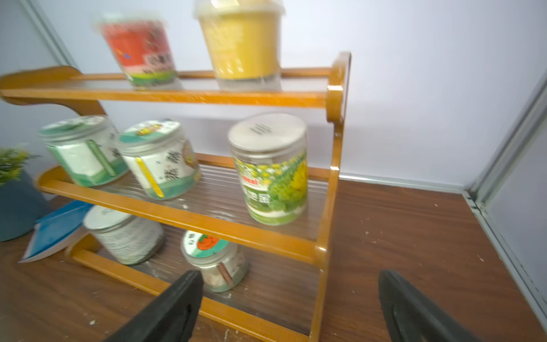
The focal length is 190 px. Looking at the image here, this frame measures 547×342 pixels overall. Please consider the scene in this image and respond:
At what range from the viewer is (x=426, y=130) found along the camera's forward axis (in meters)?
0.43

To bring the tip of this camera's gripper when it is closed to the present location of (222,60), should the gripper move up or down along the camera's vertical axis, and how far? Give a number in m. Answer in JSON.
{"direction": "up", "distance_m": 0.139}

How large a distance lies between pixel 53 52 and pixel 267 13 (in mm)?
810

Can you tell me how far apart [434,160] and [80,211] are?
2.881ft

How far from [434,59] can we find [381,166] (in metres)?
0.24

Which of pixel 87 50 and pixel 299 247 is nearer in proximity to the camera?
pixel 299 247

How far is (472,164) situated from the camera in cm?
44.6

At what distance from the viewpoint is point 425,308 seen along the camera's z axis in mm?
64

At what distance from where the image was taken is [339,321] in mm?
281

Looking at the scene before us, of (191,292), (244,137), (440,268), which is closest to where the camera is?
(191,292)

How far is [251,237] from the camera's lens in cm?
21.4

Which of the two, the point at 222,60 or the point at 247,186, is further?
the point at 247,186

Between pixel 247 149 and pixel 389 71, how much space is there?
0.37 metres

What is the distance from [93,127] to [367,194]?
1.837 ft

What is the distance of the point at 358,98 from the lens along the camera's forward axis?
437mm

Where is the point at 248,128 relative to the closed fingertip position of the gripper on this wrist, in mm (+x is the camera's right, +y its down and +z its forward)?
(-32, -93, 111)

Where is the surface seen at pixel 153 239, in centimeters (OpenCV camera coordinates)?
(-24.7, 12.8, 38.2)

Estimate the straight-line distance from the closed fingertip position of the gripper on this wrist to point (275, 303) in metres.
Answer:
0.26

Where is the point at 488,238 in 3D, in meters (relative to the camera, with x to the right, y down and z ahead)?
(0.407, 0.122, 0.369)

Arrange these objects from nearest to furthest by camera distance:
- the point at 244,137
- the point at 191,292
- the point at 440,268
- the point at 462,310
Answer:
1. the point at 191,292
2. the point at 244,137
3. the point at 462,310
4. the point at 440,268

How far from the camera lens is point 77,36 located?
1.831 ft

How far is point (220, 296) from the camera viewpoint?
0.32 metres

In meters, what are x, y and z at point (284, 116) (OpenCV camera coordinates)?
(0.008, -0.058, 0.222)

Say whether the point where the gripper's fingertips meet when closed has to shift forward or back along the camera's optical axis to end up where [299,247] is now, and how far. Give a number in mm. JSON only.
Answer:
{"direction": "forward", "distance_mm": 106}

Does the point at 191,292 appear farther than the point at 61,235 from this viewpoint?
No

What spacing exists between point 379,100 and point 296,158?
0.34 m

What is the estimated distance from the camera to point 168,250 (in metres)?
0.40
